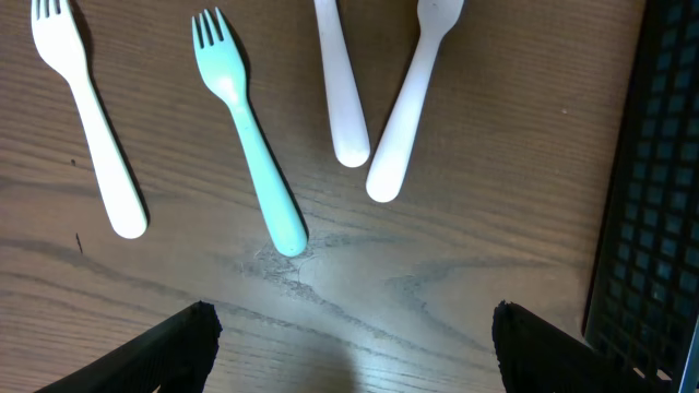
The white handle located at <347, 124> sits 14.3 centimeters from the gripper's fingertips.
Relative to the end effector, the white fork located at <55, 28> falls on the left.
The distance from the fingertips to the teal fork located at <220, 61> is 17.6 centimeters.
From the fingertips, the distance to the white spoon located at <382, 175> comes to 13.9 centimeters.
Measured along the approach axis, the fingertips are short of the white fork located at <55, 28> by 15.7 centimeters.
Viewed through the wrist-mounted camera, the white fork located at <55, 28> is displaced vertically from the gripper's boresight by 7.0 centimeters up.
